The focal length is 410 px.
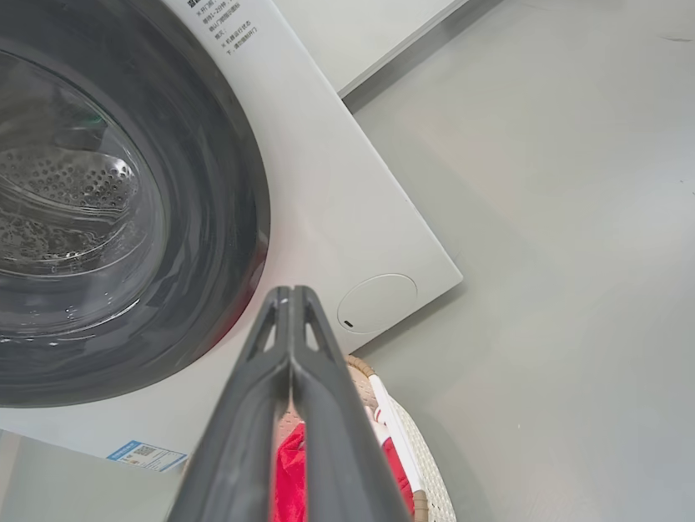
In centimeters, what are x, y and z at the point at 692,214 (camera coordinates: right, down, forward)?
(40.6, -5.5, 51.7)

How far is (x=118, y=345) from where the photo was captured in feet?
1.465

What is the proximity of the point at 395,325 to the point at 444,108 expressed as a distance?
0.556 m

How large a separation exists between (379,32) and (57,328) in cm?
89.3

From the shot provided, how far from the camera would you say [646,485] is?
1.253 feet

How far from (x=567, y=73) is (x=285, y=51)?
2.077ft

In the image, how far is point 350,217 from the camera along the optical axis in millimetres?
469

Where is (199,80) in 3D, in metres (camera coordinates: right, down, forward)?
(-0.120, -0.147, 0.332)

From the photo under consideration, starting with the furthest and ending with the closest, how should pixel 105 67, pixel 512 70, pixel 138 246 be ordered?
pixel 512 70 → pixel 138 246 → pixel 105 67

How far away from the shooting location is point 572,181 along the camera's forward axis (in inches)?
25.15

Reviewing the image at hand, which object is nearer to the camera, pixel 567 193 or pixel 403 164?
pixel 567 193

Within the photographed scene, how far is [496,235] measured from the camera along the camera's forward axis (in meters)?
0.656

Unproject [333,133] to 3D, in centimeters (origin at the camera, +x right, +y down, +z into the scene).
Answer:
(-1.5, -12.4, 40.9)

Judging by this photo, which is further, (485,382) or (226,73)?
(485,382)

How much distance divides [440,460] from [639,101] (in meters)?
0.601

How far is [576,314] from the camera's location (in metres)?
0.519

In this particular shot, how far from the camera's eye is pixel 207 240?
1.372ft

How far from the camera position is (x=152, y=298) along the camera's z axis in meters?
0.438

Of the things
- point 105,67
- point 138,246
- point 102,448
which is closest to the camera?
point 105,67

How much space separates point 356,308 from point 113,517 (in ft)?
2.204

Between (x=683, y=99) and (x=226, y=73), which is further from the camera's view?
(x=683, y=99)

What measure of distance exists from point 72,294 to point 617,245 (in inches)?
26.14

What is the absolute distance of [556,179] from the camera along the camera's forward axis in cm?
65.6
